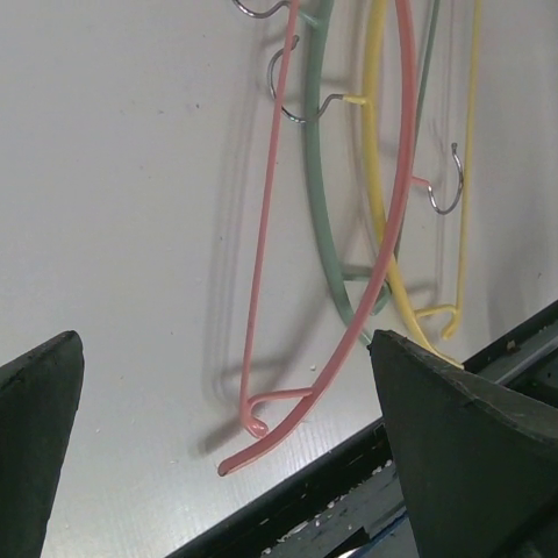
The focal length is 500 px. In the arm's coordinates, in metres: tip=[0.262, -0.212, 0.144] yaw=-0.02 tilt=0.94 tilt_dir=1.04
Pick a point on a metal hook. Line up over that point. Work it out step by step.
Metal hook: at (444, 212)
Spot straight below the gripper: (85, 294)
Error right in the picture ≈ 0.287 m
Error up in the picture ≈ 0.048 m
Picture right, in the arm's axes = (cos(yaw), sin(yaw)) = (cos(-0.02), sin(-0.02)) = (1.000, -0.020)
Picture up, in the arm's axes = (-sin(yaw), cos(yaw)) = (0.020, 1.000)
Move = error right × picture right + error up × picture up = 0.287 × (1.000, -0.020) + 0.048 × (0.020, 1.000) = (0.288, 0.042) m
New position = tip + move = (0.262, -0.212) + (0.288, 0.042) = (0.550, -0.170) m
Distance to move = √(0.288² + 0.042²) = 0.291 m
Lined up already (within 0.02 m)? 0.291 ≥ 0.02, so no
